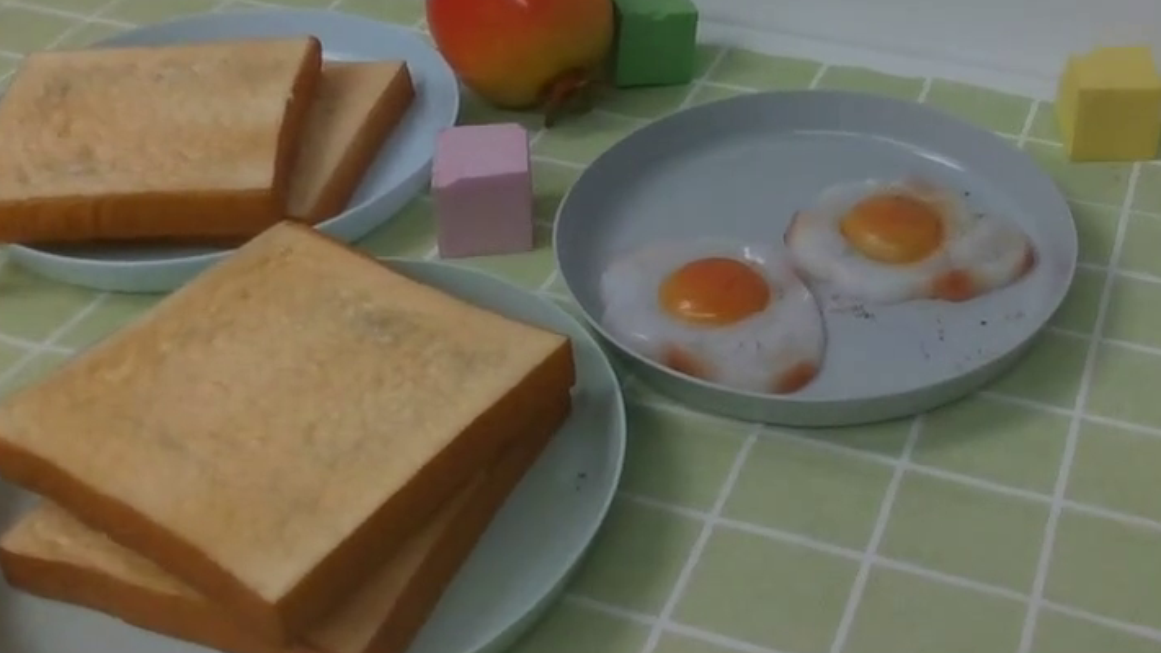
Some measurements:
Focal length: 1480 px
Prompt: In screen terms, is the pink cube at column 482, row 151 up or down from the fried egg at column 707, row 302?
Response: up

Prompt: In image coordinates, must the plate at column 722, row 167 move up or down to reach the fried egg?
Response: down

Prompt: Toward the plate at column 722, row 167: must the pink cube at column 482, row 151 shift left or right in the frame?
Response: right

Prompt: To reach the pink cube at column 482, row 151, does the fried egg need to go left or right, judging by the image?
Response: left

